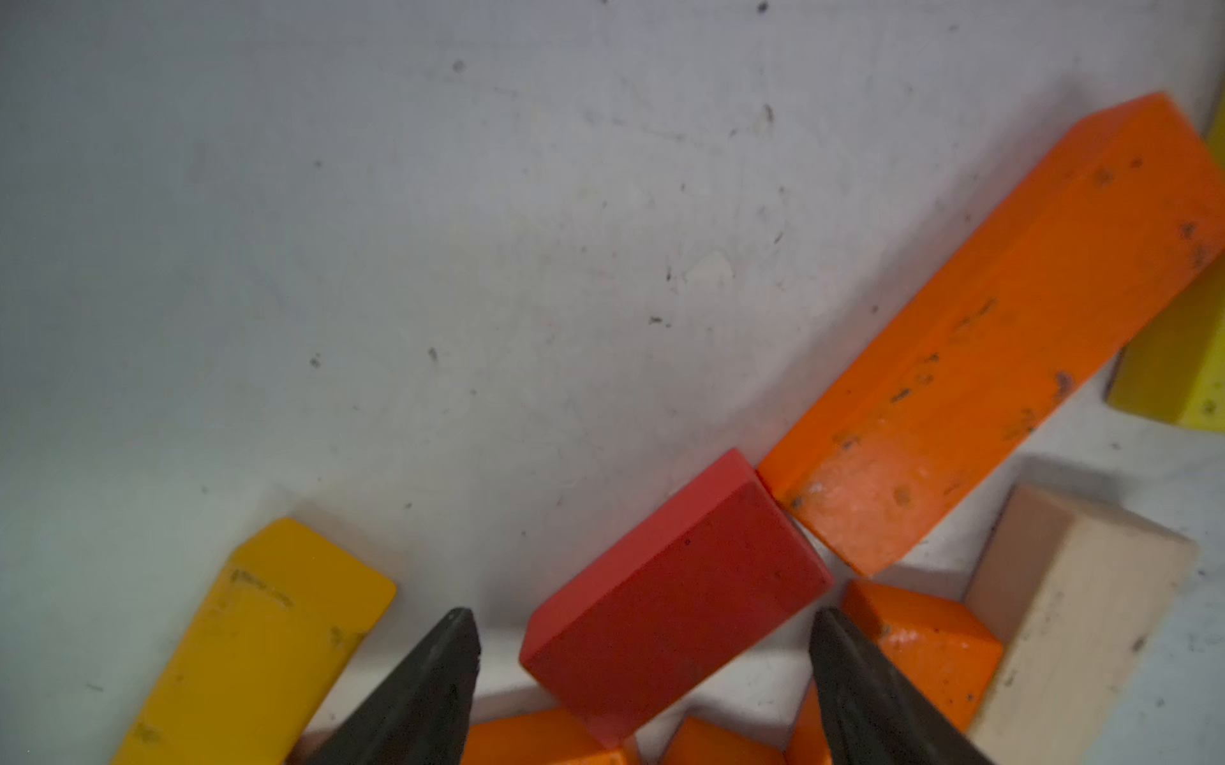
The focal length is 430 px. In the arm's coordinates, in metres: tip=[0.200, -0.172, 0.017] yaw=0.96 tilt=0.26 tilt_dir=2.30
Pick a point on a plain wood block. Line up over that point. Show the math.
Plain wood block: at (1082, 569)
Spot straight below the gripper: (634, 627)
Offset right in the picture ≈ 0.092 m
Offset up in the picture ≈ 0.015 m
Picture right, in the arm's axes = (cos(yaw), sin(yaw)) = (cos(0.96), sin(0.96)) = (0.574, 0.819)
Picture up, in the arm's axes = (-sin(yaw), cos(yaw)) = (-0.819, 0.574)
Move = offset right · picture right + offset up · picture up = 0.092 · (0.574, 0.819) + 0.015 · (-0.819, 0.574) = (0.041, 0.084) m
Goal = tip + move = (0.200, -0.172) + (0.041, 0.084) = (0.241, -0.088) m
Length of the move = √(0.041² + 0.084²) = 0.093 m
Lined up before the move (within 0.02 m)? 0.093 ≥ 0.02, so no
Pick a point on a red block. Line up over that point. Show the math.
Red block: at (716, 569)
Spot straight below the gripper: (634, 627)
Offset right in the picture ≈ 0.017 m
Offset up in the picture ≈ 0.016 m
Picture right, in the arm's axes = (cos(yaw), sin(yaw)) = (cos(0.96), sin(0.96)) = (0.574, 0.819)
Picture up, in the arm's axes = (-sin(yaw), cos(yaw)) = (-0.819, 0.574)
Move = offset right · picture right + offset up · picture up = 0.017 · (0.574, 0.819) + 0.016 · (-0.819, 0.574) = (-0.003, 0.023) m
Goal = tip + move = (0.200, -0.172) + (-0.003, 0.023) = (0.197, -0.149) m
Length of the move = √((-0.003)² + 0.023²) = 0.023 m
Lined up before the move (within 0.02 m)? 0.023 ≥ 0.02, so no
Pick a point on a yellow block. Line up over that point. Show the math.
Yellow block: at (295, 601)
Spot straight below the gripper: (634, 627)
Offset right in the picture ≈ -0.066 m
Offset up in the picture ≈ 0.014 m
Picture right, in the arm's axes = (cos(yaw), sin(yaw)) = (cos(0.96), sin(0.96)) = (0.574, 0.819)
Picture up, in the arm's axes = (-sin(yaw), cos(yaw)) = (-0.819, 0.574)
Move = offset right · picture right + offset up · picture up = -0.066 · (0.574, 0.819) + 0.014 · (-0.819, 0.574) = (-0.049, -0.046) m
Goal = tip + move = (0.200, -0.172) + (-0.049, -0.046) = (0.151, -0.218) m
Length of the move = √((-0.049)² + (-0.046)²) = 0.067 m
Lined up before the move (within 0.02 m)? 0.067 ≥ 0.02, so no
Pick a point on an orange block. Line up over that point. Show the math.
Orange block: at (1104, 234)
Spot straight below the gripper: (634, 627)
Offset right in the picture ≈ 0.080 m
Offset up in the picture ≈ 0.077 m
Picture right, in the arm's axes = (cos(yaw), sin(yaw)) = (cos(0.96), sin(0.96)) = (0.574, 0.819)
Picture up, in the arm's axes = (-sin(yaw), cos(yaw)) = (-0.819, 0.574)
Move = offset right · picture right + offset up · picture up = 0.080 · (0.574, 0.819) + 0.077 · (-0.819, 0.574) = (-0.017, 0.110) m
Goal = tip + move = (0.200, -0.172) + (-0.017, 0.110) = (0.183, -0.062) m
Length of the move = √((-0.017)² + 0.110²) = 0.111 m
Lined up before the move (within 0.02 m)? 0.111 ≥ 0.02, so no
